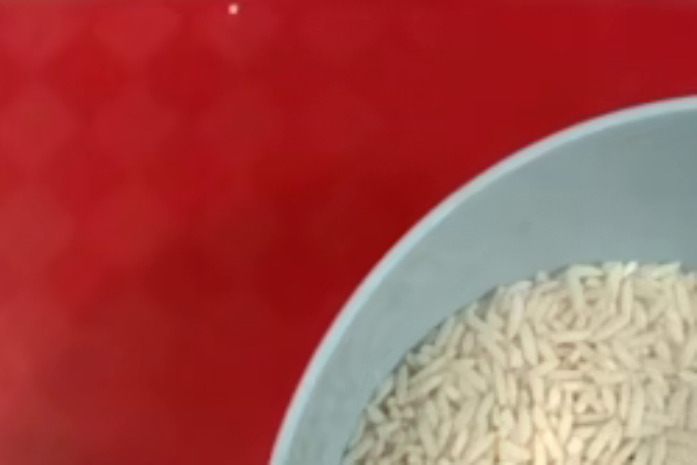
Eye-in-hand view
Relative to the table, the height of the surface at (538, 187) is 2.2 cm.
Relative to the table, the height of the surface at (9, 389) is 0.0 cm.
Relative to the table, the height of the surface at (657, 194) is 1.5 cm.
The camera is 14.4 cm above the table.
